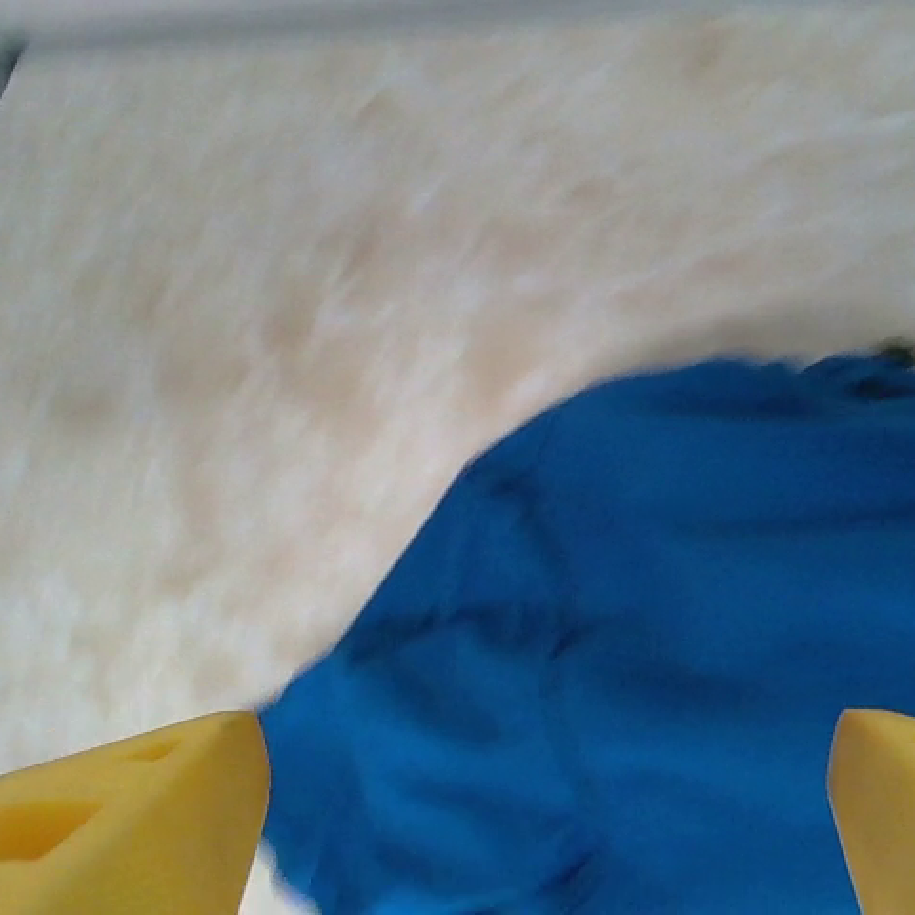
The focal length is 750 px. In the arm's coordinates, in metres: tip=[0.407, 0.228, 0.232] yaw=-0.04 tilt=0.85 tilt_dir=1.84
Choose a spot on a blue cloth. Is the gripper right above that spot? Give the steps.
Blue cloth: at (578, 704)
Where the gripper would land: (732, 740)
Gap right in the picture ≈ -0.045 m
Gap up in the picture ≈ 0.012 m
Picture right, in the arm's axes = (cos(yaw), sin(yaw)) = (cos(-0.04), sin(-0.04)) = (0.999, -0.040)
Picture up, in the arm's axes = (-sin(yaw), cos(yaw)) = (0.040, 0.999)
Move = gap right × picture right + gap up × picture up = -0.045 × (0.999, -0.040) + 0.012 × (0.040, 0.999) = (-0.044, 0.014) m
Goal = tip + move = (0.407, 0.228) + (-0.044, 0.014) = (0.363, 0.242) m
Length of the move = √((-0.044)² + 0.014²) = 0.046 m
Lined up (within 0.02 m)? 0.046 ≥ 0.02, so no
